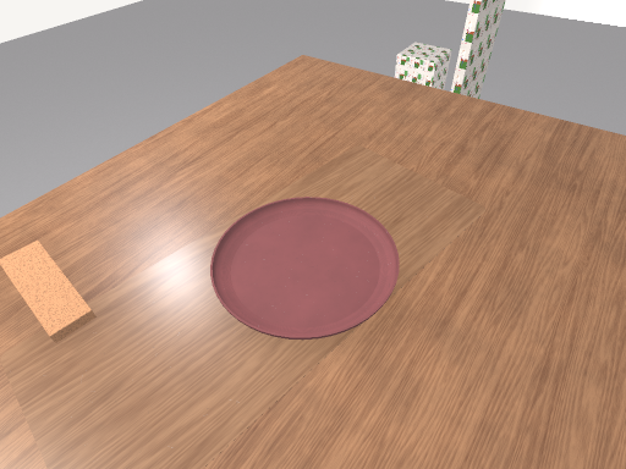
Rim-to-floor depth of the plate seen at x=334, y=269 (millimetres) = 15
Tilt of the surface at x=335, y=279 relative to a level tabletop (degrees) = 0
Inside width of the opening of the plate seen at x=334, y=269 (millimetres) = 230
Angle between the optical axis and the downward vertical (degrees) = 46
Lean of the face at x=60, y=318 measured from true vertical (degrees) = 78
